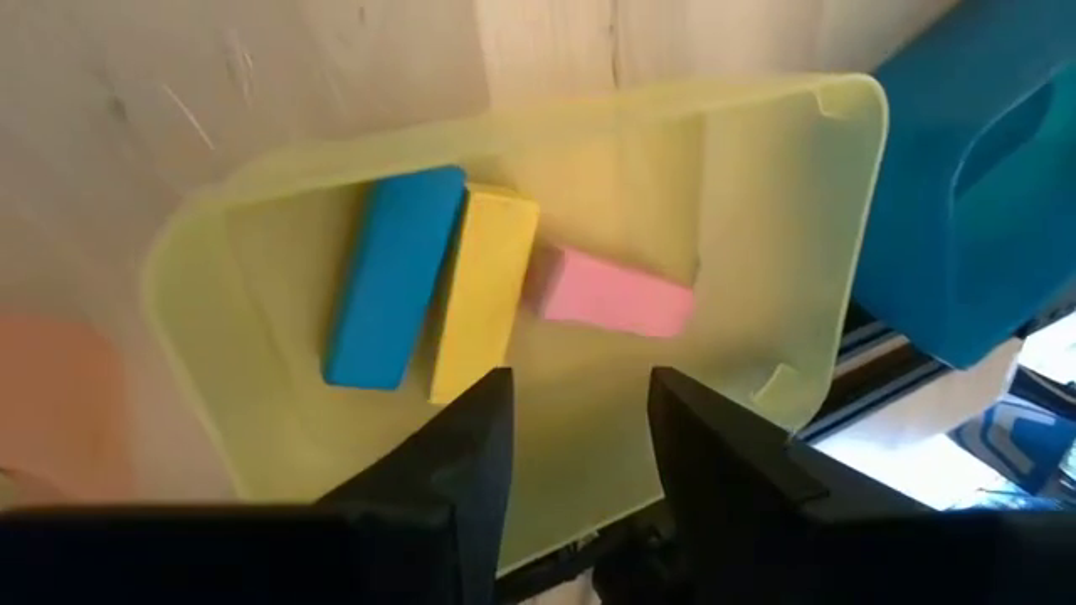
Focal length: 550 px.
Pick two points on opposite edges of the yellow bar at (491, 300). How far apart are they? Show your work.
Physical span ~ 2.4 cm
Opposite edges: (447, 292), (517, 305)
Span in pixels = sqrt((517 - 447)**2 + (305 - 292)**2) = 71 px
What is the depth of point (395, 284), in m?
0.163
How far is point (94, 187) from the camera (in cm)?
13.6
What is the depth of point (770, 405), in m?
0.215
